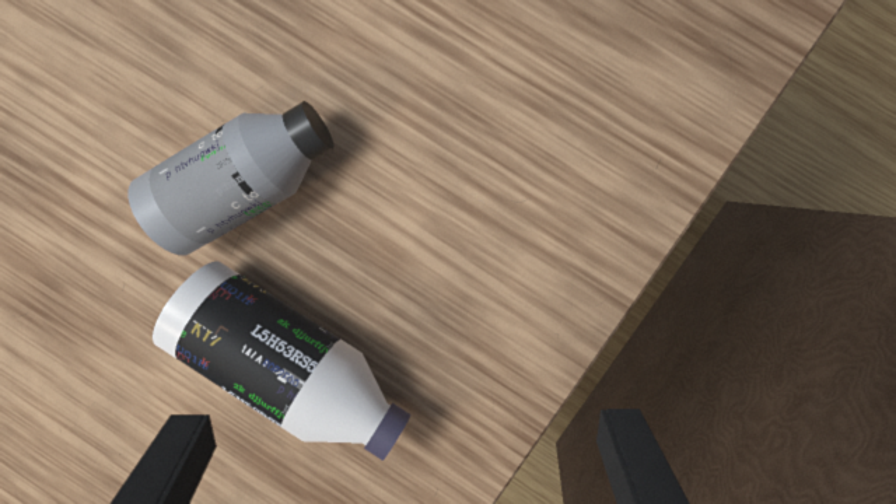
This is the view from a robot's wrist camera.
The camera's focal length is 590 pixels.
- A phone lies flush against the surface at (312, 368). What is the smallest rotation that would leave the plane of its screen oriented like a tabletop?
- 39°
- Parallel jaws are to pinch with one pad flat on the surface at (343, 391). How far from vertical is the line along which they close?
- 47°
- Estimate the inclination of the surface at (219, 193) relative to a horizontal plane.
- 24°
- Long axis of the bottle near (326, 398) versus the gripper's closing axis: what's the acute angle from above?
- 32°
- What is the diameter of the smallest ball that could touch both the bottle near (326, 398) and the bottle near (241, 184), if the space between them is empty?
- 1.1 cm
